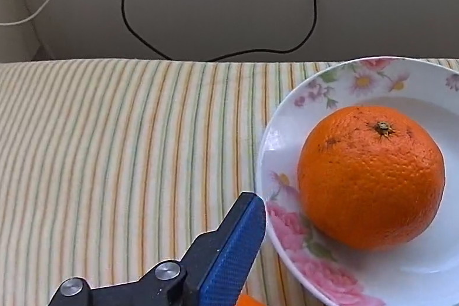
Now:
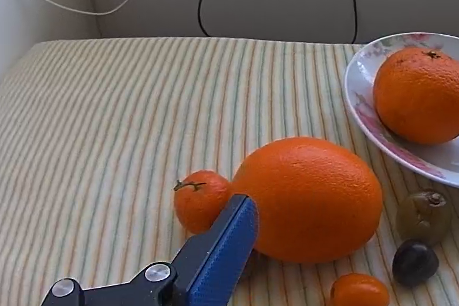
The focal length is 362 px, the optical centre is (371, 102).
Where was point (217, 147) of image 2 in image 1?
[111, 243]
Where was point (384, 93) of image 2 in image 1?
[308, 189]
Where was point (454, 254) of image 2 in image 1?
out of view
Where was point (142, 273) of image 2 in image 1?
on the gripper
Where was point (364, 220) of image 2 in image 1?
out of view
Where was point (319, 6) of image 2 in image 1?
out of view
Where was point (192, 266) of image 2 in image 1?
on the gripper
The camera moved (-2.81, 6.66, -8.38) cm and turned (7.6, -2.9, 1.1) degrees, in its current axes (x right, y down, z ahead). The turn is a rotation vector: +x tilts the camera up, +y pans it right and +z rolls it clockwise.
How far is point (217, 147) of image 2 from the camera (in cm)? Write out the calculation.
Match in image 1: (111, 243)
Lens distortion: too large to triangulate
Depth by eye ≈ 22.8 cm
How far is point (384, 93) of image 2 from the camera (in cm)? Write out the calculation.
Match in image 1: (308, 189)
Lens distortion: small
Without the rotation = (308, 189) rotated by (-7.6, 2.9, -1.1) degrees = (327, 242)
Disparity in y = 242 - 93 = 149 px
Pixels from centre = 242 - 102 = 140 px
Depth = (focal length × move down - pixels from centre × move ahead) / disparity = (362 × 6.66 - 140 × (-8.38)) / 149 = (2410.92 - (-1173.2)) / 149 = 3584.12 / 149 = 24.1 cm
